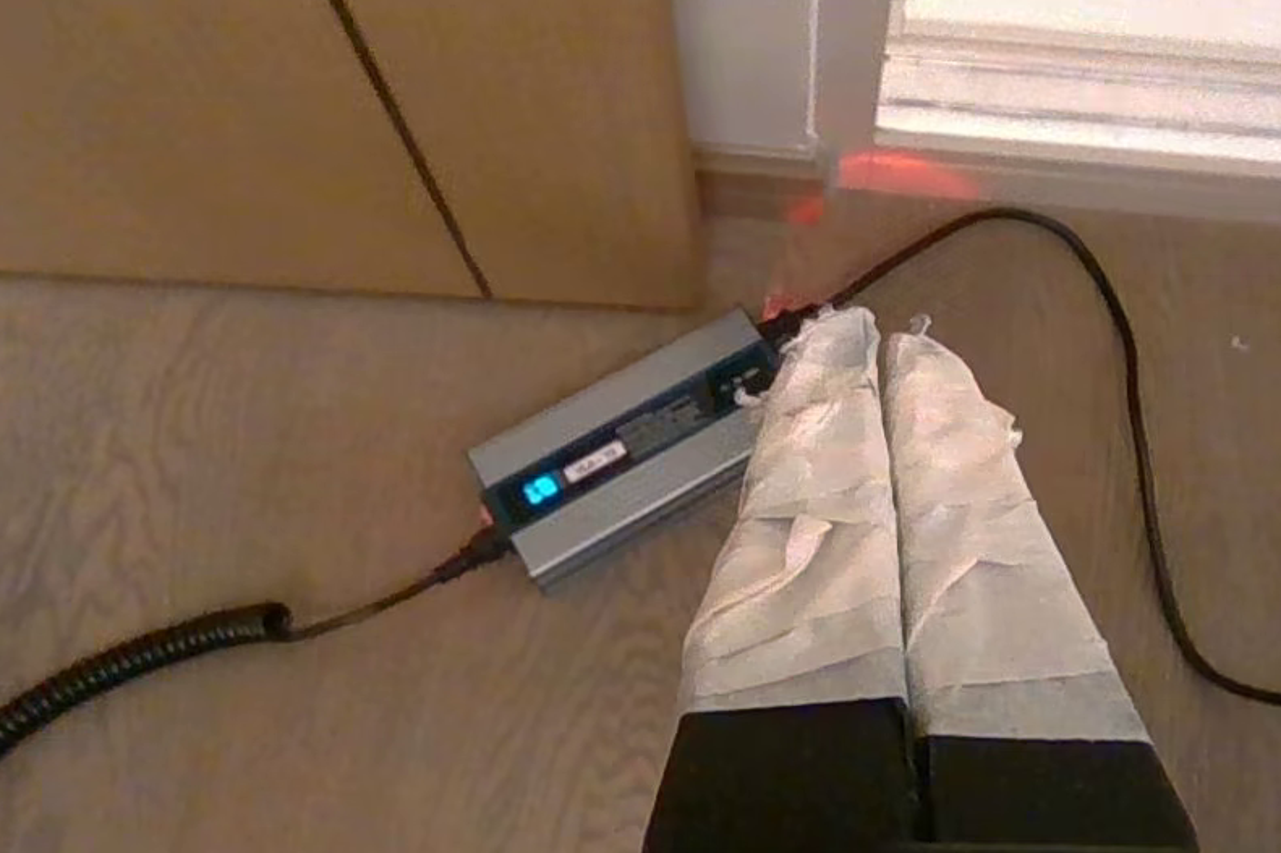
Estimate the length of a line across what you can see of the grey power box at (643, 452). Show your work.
Real size ≈ 10.4 cm
Opposite edges: (603, 379), (675, 509)
Size in the image = sqrt((675 - 603)^2 + (509 - 379)^2) = 149 px
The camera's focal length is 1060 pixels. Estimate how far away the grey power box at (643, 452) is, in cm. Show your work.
Distance from the camera = focal length * real size / size in the image = 1060 * 10.4 / 149 = 74.0 cm
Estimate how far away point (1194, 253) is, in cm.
82.8
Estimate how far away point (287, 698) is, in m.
0.697
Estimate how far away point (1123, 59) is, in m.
0.814
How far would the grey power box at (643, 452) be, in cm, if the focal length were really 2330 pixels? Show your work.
Distance from the camera = focal length * real size / size in the image = 2330 * 10.4 / 149 = 162.6 cm
